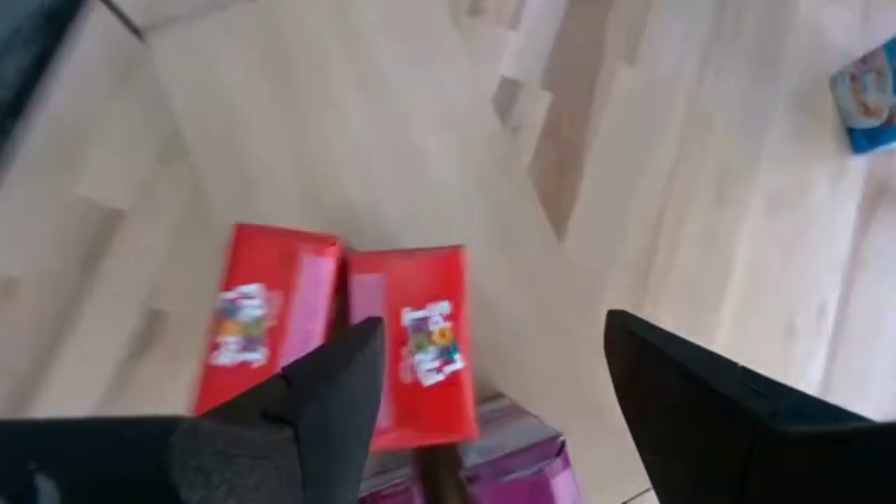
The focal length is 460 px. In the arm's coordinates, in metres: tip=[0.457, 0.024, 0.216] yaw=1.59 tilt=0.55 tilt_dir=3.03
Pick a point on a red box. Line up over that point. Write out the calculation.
Red box: pixel (406, 282)
Spot straight below the gripper: (473, 332)
Gap right in the picture ≈ -0.025 m
Gap up in the picture ≈ 0.018 m
Picture right, in the arm's axes = (cos(yaw), sin(yaw)) = (cos(1.59), sin(1.59)) = (-0.019, 1.000)
Picture up, in the arm's axes = (-sin(yaw), cos(yaw)) = (-1.000, -0.019)
Move = gap right × picture right + gap up × picture up = -0.025 × (-0.019, 1.000) + 0.018 × (-1.000, -0.019) = (-0.018, -0.025) m
Goal = tip + move = (0.457, 0.024) + (-0.018, -0.025) = (0.439, -0.001) m
Distance to move = √((-0.018)² + (-0.025)²) = 0.031 m
Lined up already (within 0.02 m)? 0.031 ≥ 0.02, so no
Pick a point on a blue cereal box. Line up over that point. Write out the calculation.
Blue cereal box: pixel (863, 81)
Spot straight below the gripper: (473, 332)
Gap right in the picture ≈ 0.329 m
Gap up in the picture ≈ 0.198 m
Picture right, in the arm's axes = (cos(yaw), sin(yaw)) = (cos(1.59), sin(1.59)) = (-0.019, 1.000)
Picture up, in the arm's axes = (-sin(yaw), cos(yaw)) = (-1.000, -0.019)
Move = gap right × picture right + gap up × picture up = 0.329 × (-0.019, 1.000) + 0.198 × (-1.000, -0.019) = (-0.204, 0.325) m
Goal = tip + move = (0.457, 0.024) + (-0.204, 0.325) = (0.253, 0.349) m
Distance to move = √((-0.204)² + 0.325²) = 0.384 m
Lined up already (within 0.02 m)? 0.384 ≥ 0.02, so no
